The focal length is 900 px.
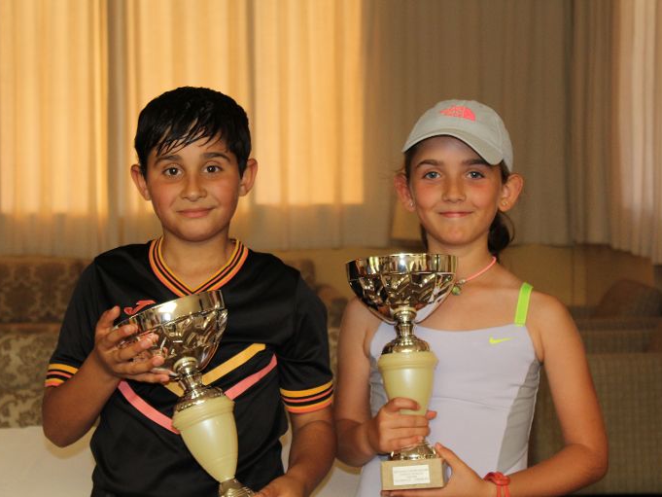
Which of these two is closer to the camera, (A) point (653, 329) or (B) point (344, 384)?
(B) point (344, 384)

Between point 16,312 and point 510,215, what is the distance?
3.45 meters

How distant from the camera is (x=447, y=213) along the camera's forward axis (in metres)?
1.57

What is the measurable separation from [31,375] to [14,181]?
3.78 metres

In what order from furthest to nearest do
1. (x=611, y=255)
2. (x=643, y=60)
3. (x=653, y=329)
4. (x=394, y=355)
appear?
(x=611, y=255) > (x=643, y=60) > (x=653, y=329) > (x=394, y=355)

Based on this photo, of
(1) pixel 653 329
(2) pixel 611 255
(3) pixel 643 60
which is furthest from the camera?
(2) pixel 611 255

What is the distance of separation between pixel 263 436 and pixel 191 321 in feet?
1.02

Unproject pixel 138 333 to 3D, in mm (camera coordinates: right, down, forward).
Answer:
(-258, 113, 1209)

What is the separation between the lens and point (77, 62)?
246 inches

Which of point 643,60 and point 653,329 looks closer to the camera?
point 653,329

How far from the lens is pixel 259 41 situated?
629 centimetres

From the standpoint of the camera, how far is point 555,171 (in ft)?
20.9

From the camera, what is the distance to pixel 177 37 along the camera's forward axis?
6.28 metres

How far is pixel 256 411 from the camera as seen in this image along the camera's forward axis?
1.44 m

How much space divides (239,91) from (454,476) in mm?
5229

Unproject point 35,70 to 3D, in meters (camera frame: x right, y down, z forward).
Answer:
(-2.05, -1.24, 6.24)

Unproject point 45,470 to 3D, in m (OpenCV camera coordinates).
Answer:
(-0.56, 0.43, 1.75)

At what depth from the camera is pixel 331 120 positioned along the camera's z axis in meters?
6.32

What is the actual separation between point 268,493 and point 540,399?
196 cm

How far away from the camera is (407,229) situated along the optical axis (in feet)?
18.9

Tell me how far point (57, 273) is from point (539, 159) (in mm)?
3414

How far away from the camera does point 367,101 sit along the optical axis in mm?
6322
